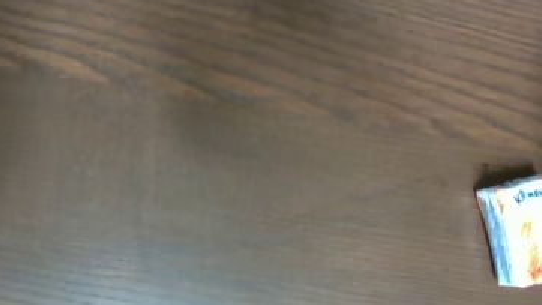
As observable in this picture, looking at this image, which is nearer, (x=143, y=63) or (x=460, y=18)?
(x=143, y=63)

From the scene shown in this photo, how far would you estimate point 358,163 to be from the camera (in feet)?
1.200

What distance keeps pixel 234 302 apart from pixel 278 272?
0.037 meters

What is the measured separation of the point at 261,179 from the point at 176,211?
6.5cm

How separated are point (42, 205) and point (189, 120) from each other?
0.116m

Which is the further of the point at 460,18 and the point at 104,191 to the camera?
the point at 460,18

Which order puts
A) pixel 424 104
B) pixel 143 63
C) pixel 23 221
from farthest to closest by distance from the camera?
pixel 424 104 → pixel 143 63 → pixel 23 221

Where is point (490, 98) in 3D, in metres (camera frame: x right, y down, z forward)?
(0.172, -0.042, 0.391)

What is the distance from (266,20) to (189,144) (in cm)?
10.9

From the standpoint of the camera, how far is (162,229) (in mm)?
336

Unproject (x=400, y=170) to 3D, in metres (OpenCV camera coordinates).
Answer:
(0.097, 0.014, 0.370)

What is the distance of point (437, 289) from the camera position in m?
0.362

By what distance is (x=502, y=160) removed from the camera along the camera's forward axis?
0.385m

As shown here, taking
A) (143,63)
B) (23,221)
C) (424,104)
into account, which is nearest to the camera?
(23,221)

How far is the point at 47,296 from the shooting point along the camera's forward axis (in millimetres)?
317

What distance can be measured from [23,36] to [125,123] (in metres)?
0.092

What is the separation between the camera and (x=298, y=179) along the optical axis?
35.6cm

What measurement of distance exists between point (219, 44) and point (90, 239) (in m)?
0.166

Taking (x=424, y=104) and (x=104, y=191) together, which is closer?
(x=104, y=191)

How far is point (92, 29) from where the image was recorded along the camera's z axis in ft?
1.140

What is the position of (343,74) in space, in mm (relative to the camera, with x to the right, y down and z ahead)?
(54, -58, 373)

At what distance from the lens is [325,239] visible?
13.92 inches

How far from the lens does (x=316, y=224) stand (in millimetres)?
354
